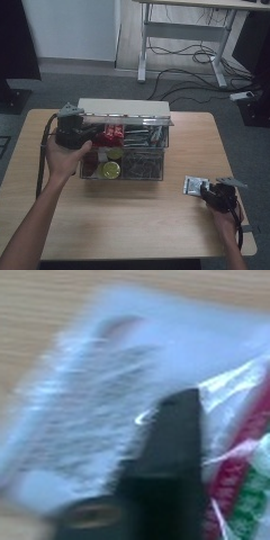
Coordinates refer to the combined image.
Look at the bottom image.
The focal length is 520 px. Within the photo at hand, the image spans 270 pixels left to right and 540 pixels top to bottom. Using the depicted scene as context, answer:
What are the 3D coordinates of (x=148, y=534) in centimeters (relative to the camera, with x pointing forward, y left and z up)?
(7.5, -0.2, -1.8)

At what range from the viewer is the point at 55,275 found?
0.178 meters

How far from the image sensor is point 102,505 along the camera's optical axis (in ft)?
0.237

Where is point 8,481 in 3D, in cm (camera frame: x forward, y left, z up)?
(14.0, 3.1, -1.9)

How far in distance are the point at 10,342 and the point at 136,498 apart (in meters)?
0.105

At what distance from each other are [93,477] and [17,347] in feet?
0.202

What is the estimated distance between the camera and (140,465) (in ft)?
0.250

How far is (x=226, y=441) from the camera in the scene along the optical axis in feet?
0.383

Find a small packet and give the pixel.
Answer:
(86, 389)

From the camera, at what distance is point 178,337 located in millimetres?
147

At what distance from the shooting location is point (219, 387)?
12.3 centimetres

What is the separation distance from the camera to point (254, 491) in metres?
0.115

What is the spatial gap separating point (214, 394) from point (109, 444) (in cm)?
2.8

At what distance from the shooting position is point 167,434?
0.084 meters
